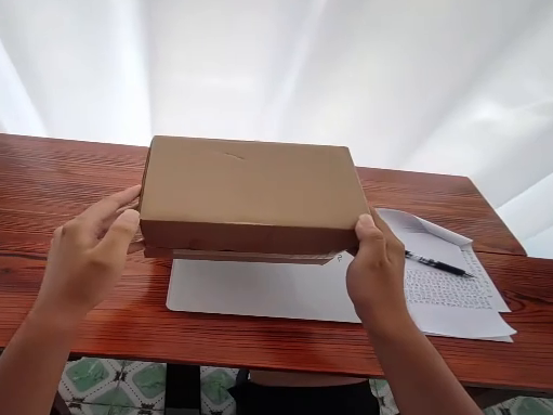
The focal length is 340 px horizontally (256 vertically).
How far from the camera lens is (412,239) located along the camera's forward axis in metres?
0.578

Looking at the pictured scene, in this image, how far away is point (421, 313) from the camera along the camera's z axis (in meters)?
0.482

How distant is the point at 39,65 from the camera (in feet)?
1.718

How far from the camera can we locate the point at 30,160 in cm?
49.1

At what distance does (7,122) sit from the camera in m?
0.619

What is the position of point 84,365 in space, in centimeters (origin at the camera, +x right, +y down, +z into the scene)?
(-44.2, 48.9, 68.8)

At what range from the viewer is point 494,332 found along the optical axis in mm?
480

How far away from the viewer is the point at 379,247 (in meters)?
0.306

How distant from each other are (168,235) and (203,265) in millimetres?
108

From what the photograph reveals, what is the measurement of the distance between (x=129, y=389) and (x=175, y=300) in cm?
54.1

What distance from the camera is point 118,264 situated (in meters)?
0.219

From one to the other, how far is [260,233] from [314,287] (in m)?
0.175

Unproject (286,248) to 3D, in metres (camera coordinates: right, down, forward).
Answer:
(0.009, 0.054, 0.340)

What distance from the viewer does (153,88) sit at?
0.563m

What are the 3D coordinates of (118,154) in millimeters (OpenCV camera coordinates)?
(-241, -109, 499)
